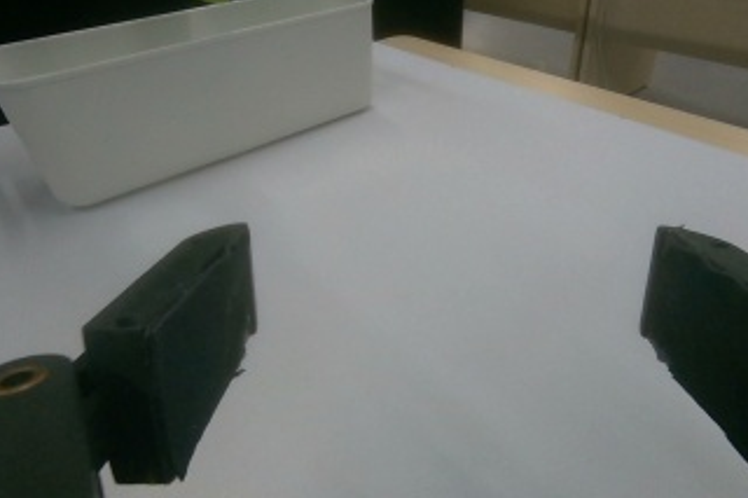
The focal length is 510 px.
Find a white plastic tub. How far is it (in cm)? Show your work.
Pixel: (134, 99)
Edge pixels: (16, 130), (370, 62)
Span in the image = √((370 − 16)² + (130 − 62)²) = 360 px
Real span ≈ 25.6 cm
Distance from the camera = focal length × real span ÷ span in the image = 510 × 25.6 ÷ 360 = 36.3 cm
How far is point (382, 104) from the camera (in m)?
0.48
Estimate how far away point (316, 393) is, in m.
0.22
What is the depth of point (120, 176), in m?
0.35
